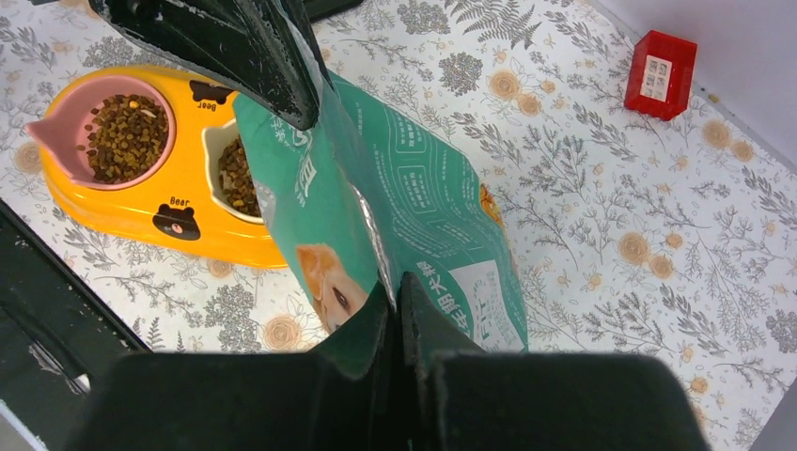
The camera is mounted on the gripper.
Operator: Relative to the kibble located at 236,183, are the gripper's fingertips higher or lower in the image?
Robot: The gripper's fingertips are lower in the image.
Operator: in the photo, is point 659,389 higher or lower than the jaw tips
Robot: Point 659,389 is lower in the photo.
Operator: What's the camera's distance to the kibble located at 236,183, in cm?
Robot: 43.7 cm or so.
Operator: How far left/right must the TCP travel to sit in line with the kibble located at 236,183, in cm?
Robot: Best guess: 17.8 cm to the left.
